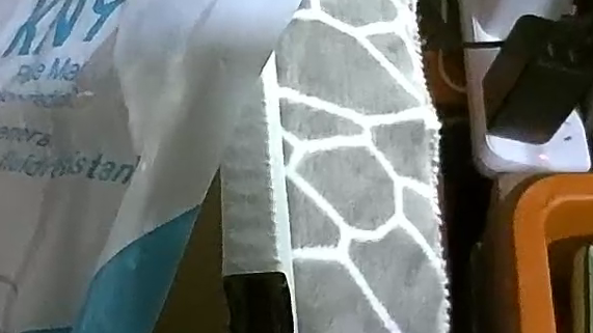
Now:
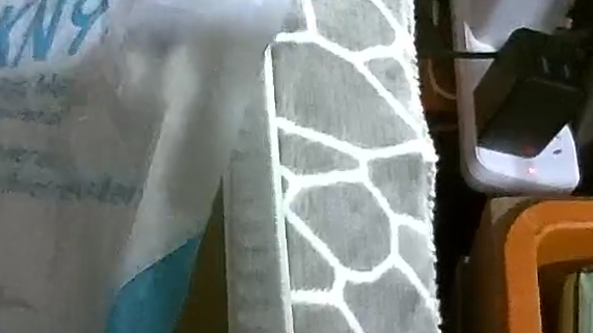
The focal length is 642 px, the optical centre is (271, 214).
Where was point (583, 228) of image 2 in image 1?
[590, 200]
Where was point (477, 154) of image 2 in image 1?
[487, 142]
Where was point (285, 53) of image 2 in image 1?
[290, 29]
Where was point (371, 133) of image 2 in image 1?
[373, 101]
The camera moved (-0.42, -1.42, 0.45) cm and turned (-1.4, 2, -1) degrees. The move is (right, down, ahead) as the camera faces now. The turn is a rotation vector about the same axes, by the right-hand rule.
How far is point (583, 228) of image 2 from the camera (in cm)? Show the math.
In image 1: (590, 200)
Lens distortion: too large to triangulate
Depth ≈ 23.0 cm
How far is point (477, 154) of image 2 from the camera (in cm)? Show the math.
In image 1: (487, 142)
Lens distortion: too large to triangulate
Depth ≈ 35.6 cm
